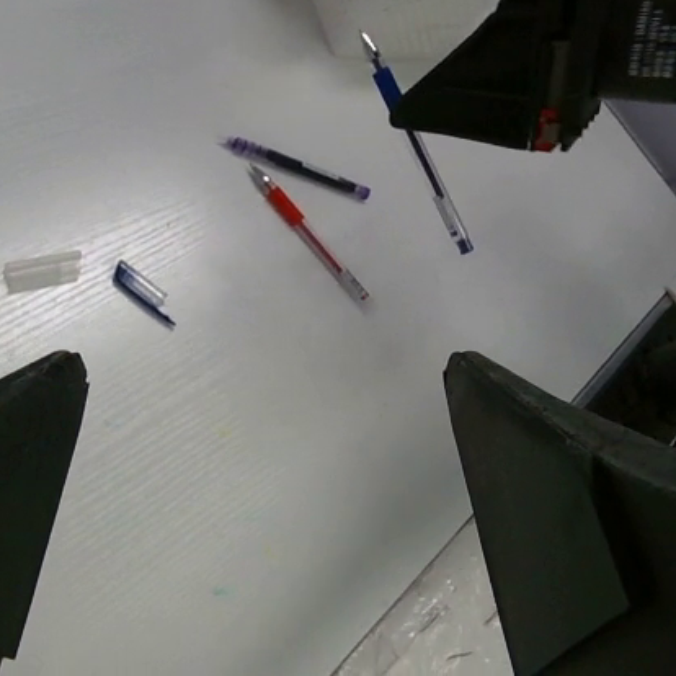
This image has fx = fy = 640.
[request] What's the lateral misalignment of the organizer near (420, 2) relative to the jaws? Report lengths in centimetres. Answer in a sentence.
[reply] Seen from the wrist camera, the organizer near (420, 2) is offset from the fingertips by 11 cm right.
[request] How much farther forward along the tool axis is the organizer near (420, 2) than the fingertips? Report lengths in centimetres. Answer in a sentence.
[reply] Counting only the direction the gripper points, the organizer near (420, 2) is ahead of the jaw tips by 41 cm.
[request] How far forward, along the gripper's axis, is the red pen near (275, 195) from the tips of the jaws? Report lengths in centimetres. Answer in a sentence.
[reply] Projected onto the approach axis, the distance from the fingertips to the red pen near (275, 195) comes to 25 cm.
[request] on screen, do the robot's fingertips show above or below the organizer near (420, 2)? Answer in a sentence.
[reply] In the image, the robot's fingertips are below the organizer near (420, 2).
